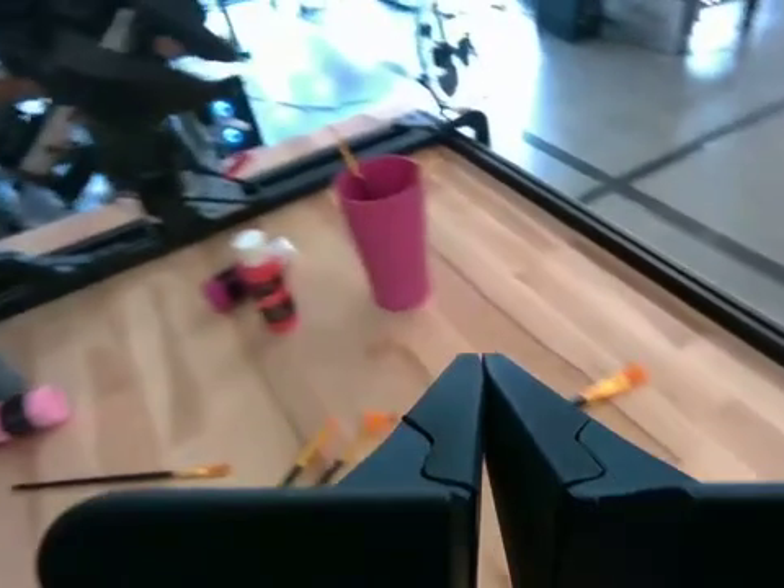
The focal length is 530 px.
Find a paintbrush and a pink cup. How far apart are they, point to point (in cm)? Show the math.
Paintbrush: pixel (219, 471), depth ≈ 40.5 cm
Pink cup: pixel (394, 172), depth ≈ 47.4 cm
Offset across the image ≈ 27.5 cm
Depth offset = 47.4 − 40.5 = 6.9 cm
Distance = √(offset across the image² + depth offset²) = √(27.5² + 6.9²) = 28.4 cm
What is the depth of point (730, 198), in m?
1.98
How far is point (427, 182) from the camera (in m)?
0.68
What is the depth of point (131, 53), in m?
0.29
